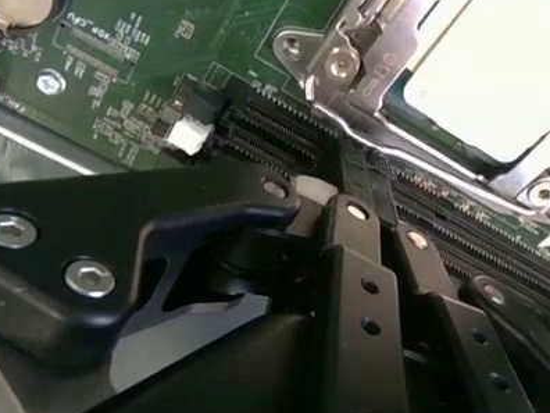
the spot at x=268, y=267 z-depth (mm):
110
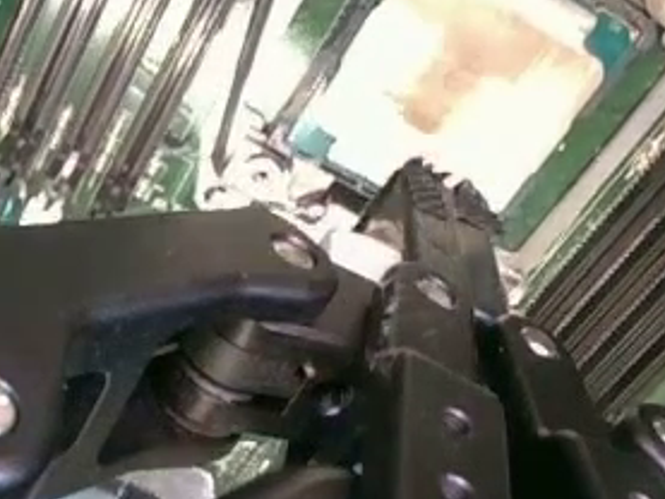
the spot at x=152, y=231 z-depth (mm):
104
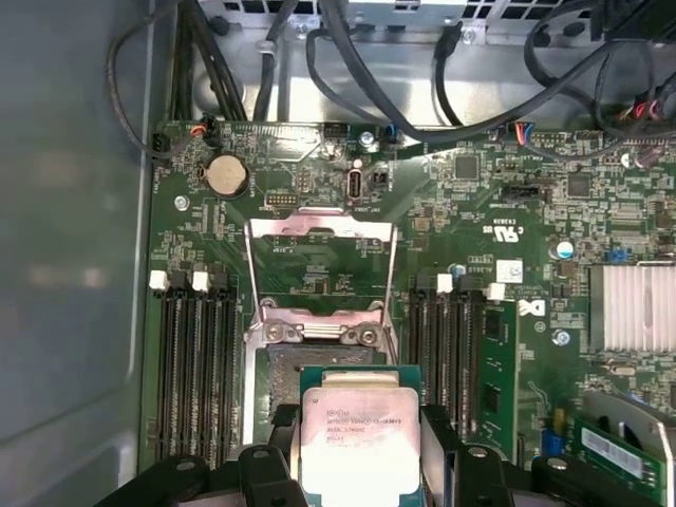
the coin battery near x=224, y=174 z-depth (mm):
211
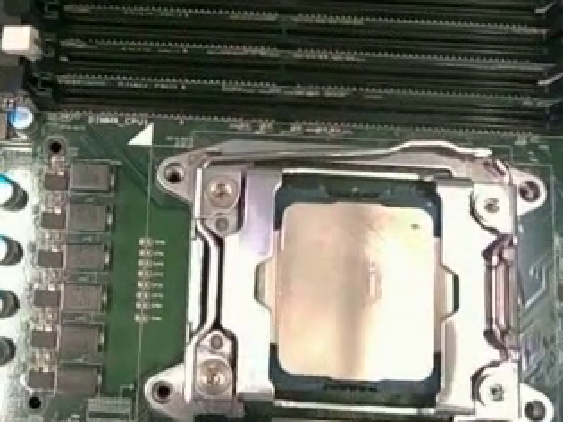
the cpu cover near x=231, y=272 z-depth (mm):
179
